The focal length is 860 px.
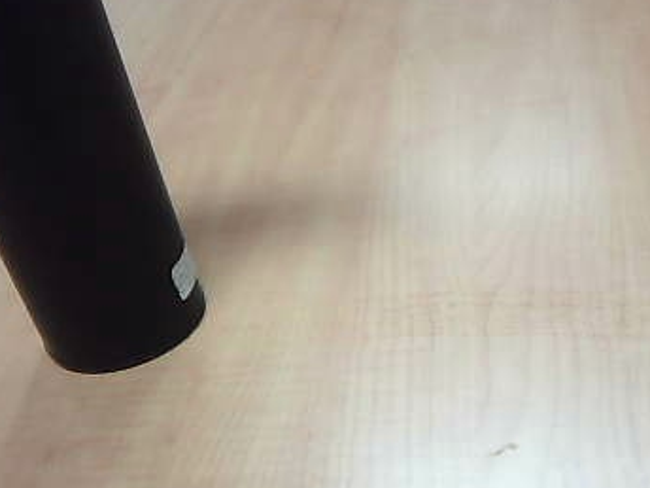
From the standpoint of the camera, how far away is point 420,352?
0.303 m

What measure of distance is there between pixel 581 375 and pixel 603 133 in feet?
0.583

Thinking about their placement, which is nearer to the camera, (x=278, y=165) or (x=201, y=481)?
(x=201, y=481)

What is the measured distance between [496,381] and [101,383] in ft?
0.485

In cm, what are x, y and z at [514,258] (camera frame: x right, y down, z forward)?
(7.6, 0.6, 34.1)

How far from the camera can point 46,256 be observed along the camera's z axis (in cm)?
30.9

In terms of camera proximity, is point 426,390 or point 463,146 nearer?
point 426,390

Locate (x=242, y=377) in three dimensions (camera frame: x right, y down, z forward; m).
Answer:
(-0.030, 0.049, 0.312)

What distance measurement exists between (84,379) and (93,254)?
55 mm

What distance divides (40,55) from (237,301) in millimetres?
126

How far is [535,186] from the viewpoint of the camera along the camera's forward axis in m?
0.386

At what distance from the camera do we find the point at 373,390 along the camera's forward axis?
29.1cm

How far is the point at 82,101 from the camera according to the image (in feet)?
0.927

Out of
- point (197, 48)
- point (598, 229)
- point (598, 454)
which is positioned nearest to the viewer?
point (598, 454)

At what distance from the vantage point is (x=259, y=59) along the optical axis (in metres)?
0.604

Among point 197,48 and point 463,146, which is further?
point 197,48

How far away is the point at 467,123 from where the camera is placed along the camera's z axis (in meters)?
0.456

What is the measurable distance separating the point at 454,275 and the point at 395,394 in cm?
7.1

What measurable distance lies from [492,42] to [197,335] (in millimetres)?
308

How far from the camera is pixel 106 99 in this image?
0.288 meters

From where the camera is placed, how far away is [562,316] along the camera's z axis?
305 mm

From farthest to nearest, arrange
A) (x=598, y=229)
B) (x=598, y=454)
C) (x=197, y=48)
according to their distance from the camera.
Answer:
1. (x=197, y=48)
2. (x=598, y=229)
3. (x=598, y=454)

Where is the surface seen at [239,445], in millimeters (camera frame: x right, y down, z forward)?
(-28, 67, 282)
